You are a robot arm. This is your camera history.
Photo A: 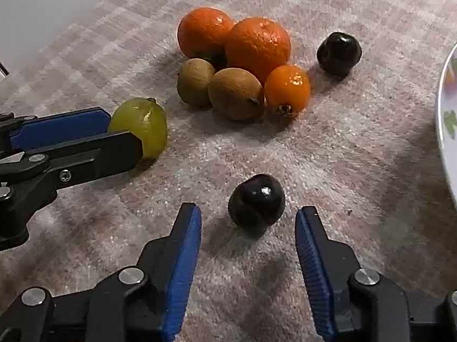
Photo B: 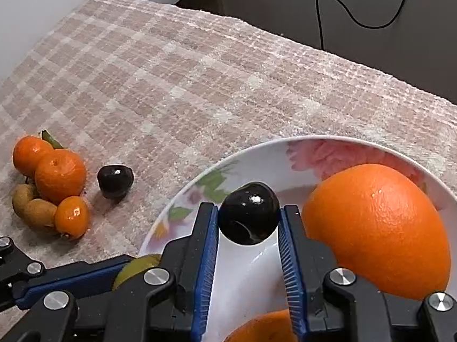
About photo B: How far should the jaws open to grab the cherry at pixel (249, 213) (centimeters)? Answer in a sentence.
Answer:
That'd be about 2.5 centimeters.
